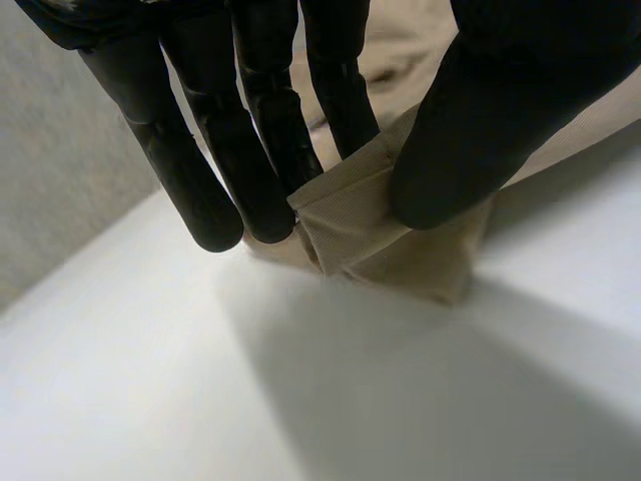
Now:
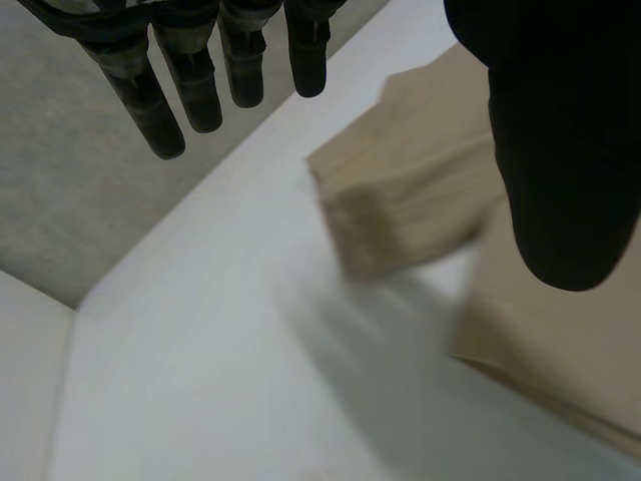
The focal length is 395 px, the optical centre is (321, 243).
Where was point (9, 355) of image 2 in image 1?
out of view
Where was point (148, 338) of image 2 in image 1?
[32, 375]
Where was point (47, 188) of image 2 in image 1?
out of view
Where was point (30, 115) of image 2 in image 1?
out of view
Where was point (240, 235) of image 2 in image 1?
[175, 249]
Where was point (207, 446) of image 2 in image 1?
out of view
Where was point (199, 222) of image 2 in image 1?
[134, 238]
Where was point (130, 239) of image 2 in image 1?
[53, 260]
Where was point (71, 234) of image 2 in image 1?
out of view
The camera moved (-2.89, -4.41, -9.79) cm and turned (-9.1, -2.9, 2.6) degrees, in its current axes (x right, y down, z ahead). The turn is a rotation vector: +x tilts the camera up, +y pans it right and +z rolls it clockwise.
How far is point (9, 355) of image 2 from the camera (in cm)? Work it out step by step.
Same point in image 1: out of view, so can't triangulate
Estimated depth ≈ 49.3 cm
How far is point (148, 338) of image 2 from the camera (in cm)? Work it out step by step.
Same point in image 1: (32, 375)
Lens distortion: small
Corrected for the turn = (32, 375) rotated by (9.1, 2.9, -2.6) degrees = (77, 316)
Shift in x = 77 - 148 = -71 px
Pixels from centre = 77 - 321 = -244 px
Depth = (focal length · move right - pixels from centre · move ahead) / shift = (395 · (-2.89) - (-244) · (-9.79)) / (-71) = (-1141.55 - 2388.76) / (-71) = -3530.31 / (-71) = 49.7 cm
